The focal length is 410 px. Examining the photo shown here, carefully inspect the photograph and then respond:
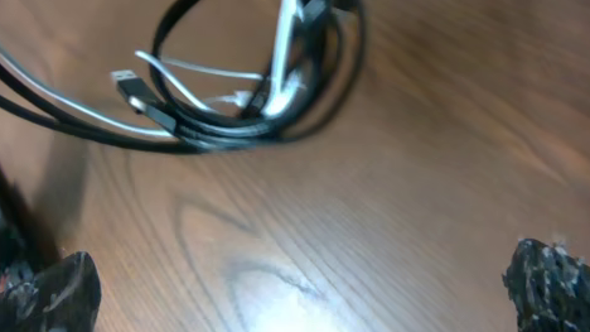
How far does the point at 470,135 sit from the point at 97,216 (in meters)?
0.401

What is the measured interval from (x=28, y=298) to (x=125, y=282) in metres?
0.388

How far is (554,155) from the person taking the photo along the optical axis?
0.296m

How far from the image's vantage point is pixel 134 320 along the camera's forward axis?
412 millimetres

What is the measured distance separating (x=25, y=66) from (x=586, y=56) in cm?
70.6

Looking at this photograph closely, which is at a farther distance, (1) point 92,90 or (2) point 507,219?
(1) point 92,90

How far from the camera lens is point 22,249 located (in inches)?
18.92

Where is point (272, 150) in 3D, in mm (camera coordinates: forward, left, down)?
(394, 21, -15)

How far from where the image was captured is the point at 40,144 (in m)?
0.544

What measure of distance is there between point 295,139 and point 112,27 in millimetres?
339

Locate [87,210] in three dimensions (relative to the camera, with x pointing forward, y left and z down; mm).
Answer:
(477, 242, 51)

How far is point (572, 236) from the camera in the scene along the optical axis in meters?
0.280

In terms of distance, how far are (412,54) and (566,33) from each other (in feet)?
0.383

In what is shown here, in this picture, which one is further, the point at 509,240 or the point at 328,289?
the point at 328,289

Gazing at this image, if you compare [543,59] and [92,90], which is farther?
[92,90]

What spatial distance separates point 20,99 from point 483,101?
2.022ft

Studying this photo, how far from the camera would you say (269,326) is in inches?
13.91

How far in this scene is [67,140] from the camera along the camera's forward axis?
0.523 meters

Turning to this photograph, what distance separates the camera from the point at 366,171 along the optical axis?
35.1 centimetres

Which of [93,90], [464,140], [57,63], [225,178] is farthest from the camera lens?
[57,63]

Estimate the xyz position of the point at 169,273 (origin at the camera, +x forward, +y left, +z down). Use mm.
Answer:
(409, 124, 105)

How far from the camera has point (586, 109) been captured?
294mm

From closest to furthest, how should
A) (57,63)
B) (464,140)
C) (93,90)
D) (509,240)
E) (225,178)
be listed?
(509,240) → (464,140) → (225,178) → (93,90) → (57,63)
